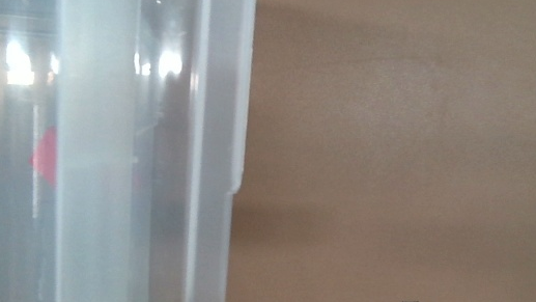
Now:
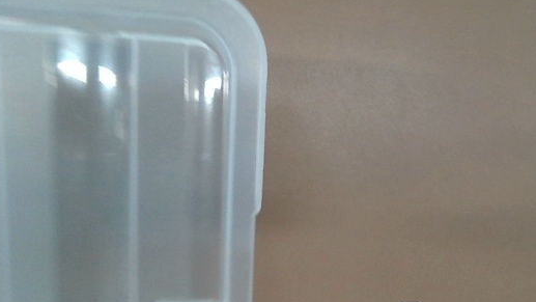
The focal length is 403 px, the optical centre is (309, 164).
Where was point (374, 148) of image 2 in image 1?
out of view
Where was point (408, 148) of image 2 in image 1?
out of view
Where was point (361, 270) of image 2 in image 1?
out of view
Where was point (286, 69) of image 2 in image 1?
[498, 43]
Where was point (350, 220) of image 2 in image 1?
out of view
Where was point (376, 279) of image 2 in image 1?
out of view
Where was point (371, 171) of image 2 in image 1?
out of view
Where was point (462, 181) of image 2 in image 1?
out of view
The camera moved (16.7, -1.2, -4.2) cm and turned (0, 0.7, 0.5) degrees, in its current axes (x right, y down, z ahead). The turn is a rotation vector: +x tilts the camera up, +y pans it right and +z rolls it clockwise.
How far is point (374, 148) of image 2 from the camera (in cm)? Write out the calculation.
Same point in image 1: out of view, so can't triangulate
Depth by eye ~ 38.2 cm
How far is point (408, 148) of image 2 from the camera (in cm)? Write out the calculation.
Same point in image 1: out of view, so can't triangulate
Depth by eye ~ 38.6 cm
